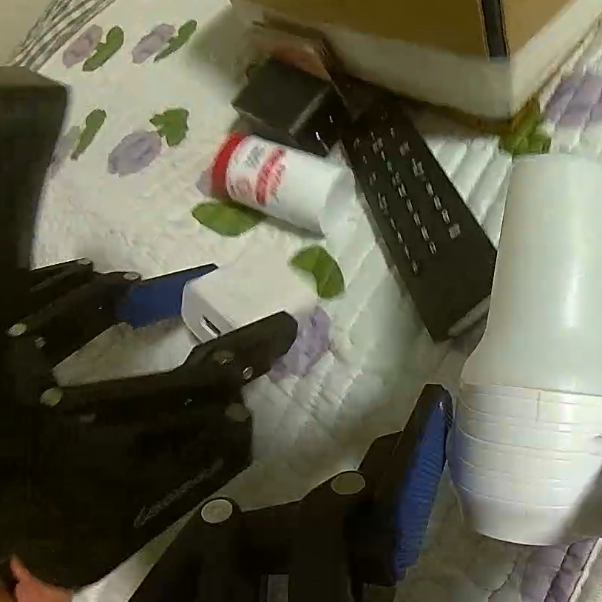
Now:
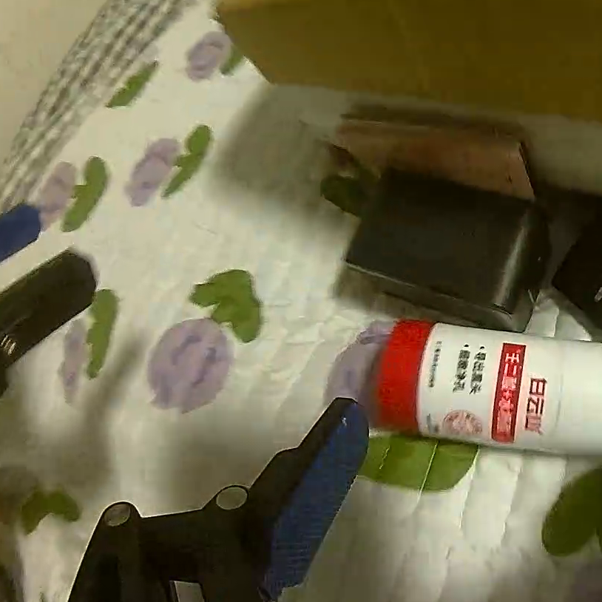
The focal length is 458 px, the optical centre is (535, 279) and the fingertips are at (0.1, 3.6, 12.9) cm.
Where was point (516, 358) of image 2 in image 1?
[278, 154]
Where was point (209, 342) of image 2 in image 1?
[150, 143]
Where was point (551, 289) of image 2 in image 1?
[340, 140]
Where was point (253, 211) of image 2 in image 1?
[203, 76]
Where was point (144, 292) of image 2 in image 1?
[122, 113]
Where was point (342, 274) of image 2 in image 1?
[237, 119]
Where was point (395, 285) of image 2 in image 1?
[251, 120]
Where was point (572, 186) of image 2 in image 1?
[365, 79]
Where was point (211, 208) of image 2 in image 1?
[180, 71]
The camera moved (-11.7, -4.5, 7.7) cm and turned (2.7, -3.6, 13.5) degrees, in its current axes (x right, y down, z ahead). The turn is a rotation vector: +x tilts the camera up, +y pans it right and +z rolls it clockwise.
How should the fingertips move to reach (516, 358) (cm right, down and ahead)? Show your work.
In image 1: (278, 154)
Lens distortion: too large to triangulate
Depth by eye ≈ 12.4 cm
Right of the camera = (x - centre x) · depth / focal length = (516 - 535) · 12.4 / 458 = -0.5 cm
Down from the camera = (y - centre y) · depth / focal length = (358 - 279) · 12.4 / 458 = 2.1 cm
Offset = (right, down, depth) - fingertips = (-0.5, 2.1, 12.4) - (0.1, 3.6, 12.9) = (-0.6, -1.5, -0.5) cm
Between the fingers? maybe
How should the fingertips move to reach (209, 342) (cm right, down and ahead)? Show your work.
In image 1: (150, 143)
Lens distortion: too large to triangulate
Depth by eye ≈ 15.3 cm
Right of the camera ≈ -13.5 cm
Down from the camera ≈ 2.6 cm
Offset = (right, down, depth) - fingertips = (-13.5, 2.6, 15.3) - (0.1, 3.6, 12.9) = (-13.6, -1.0, 2.4) cm
Between the fingers? no
